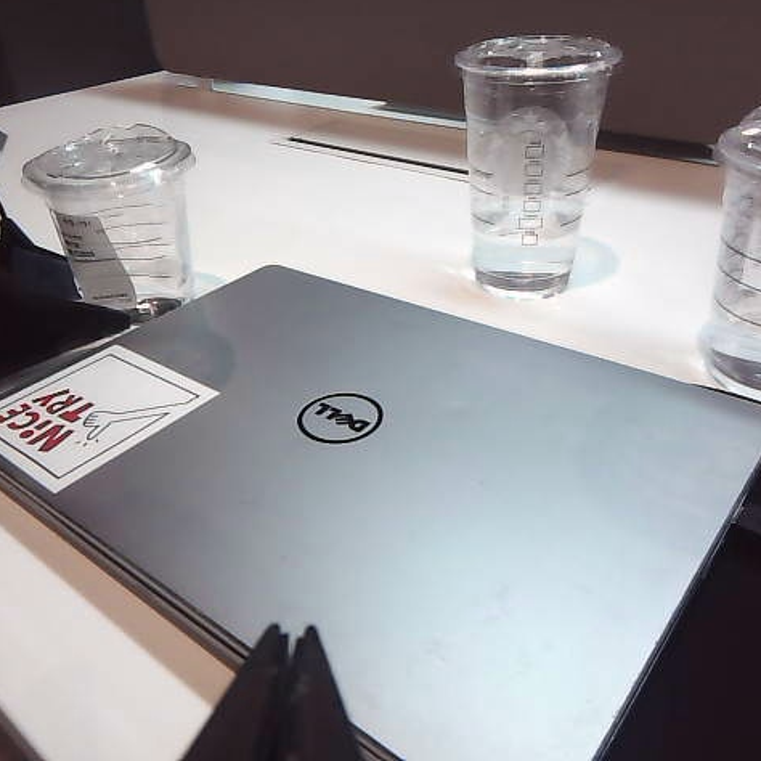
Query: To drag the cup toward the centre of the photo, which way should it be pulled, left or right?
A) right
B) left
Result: B
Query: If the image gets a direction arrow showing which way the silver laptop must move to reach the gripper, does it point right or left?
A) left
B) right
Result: A
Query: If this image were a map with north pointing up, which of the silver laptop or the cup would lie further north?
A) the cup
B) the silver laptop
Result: A
